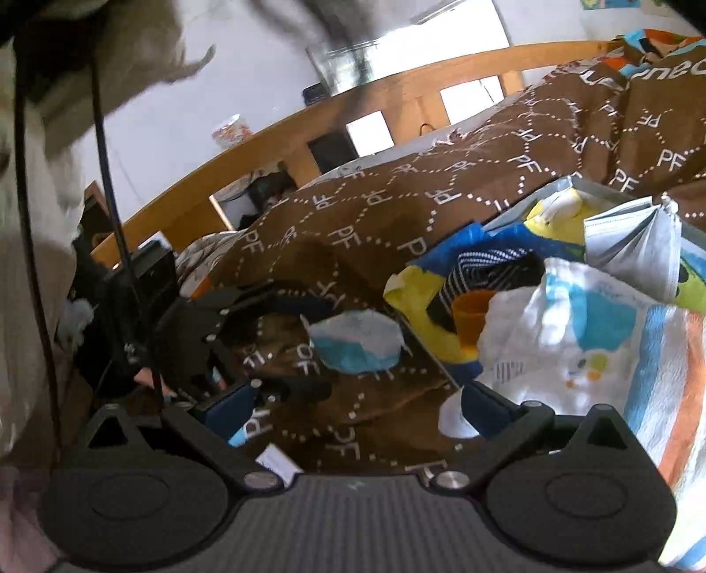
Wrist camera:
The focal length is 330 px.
What distance separates the spot at x=204, y=254 from the camera (metres)? Roughly is fine. Number only.

0.48

Which has more distance from the camera: the spot at x=319, y=262 or the spot at x=302, y=86?

spot at x=302, y=86

What's the z-distance of the spot at x=175, y=132 from the camera (metres)? Roughly is fine. Number only.

1.91

Checking: how far is the spot at x=458, y=426 from my camera right now (metres)? Roughly is fine. Number only.

0.16

